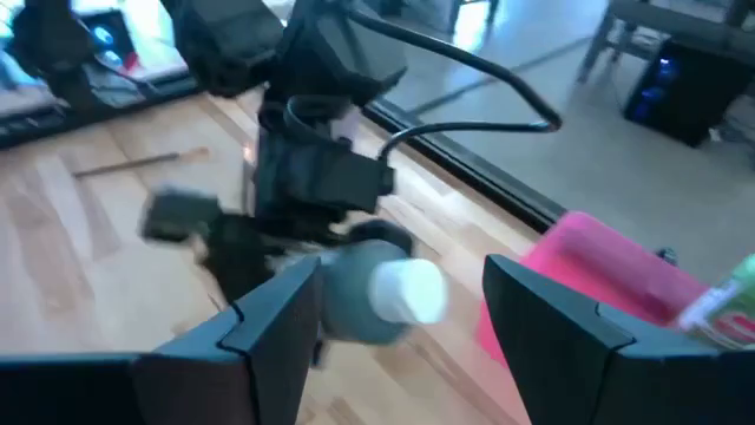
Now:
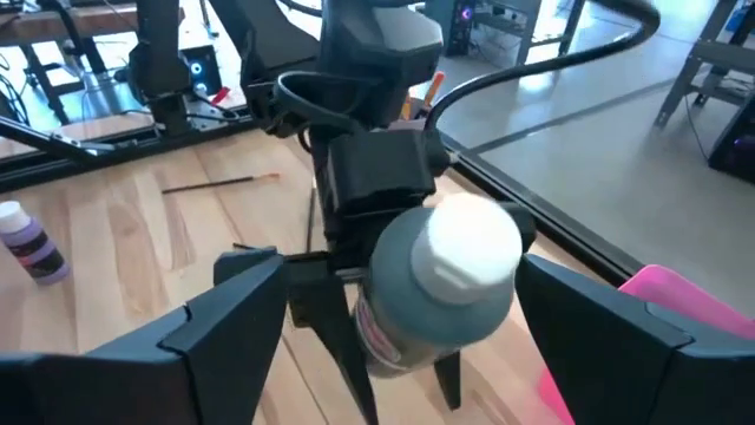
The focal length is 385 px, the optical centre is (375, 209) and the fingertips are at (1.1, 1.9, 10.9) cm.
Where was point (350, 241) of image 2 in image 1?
[284, 216]
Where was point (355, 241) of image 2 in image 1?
[289, 218]
